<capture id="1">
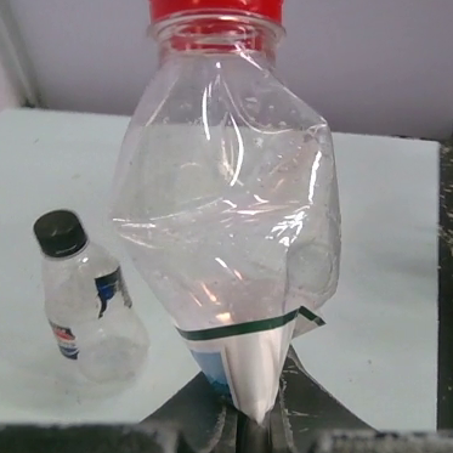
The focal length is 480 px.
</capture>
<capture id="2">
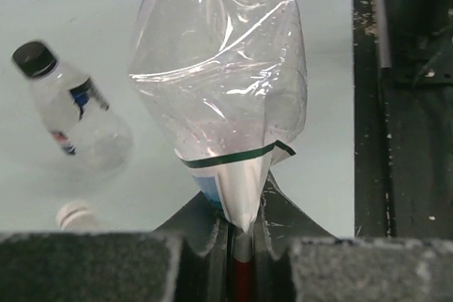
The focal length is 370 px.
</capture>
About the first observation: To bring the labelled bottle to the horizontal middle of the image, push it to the right.
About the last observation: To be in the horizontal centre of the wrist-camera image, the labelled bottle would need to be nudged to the right.
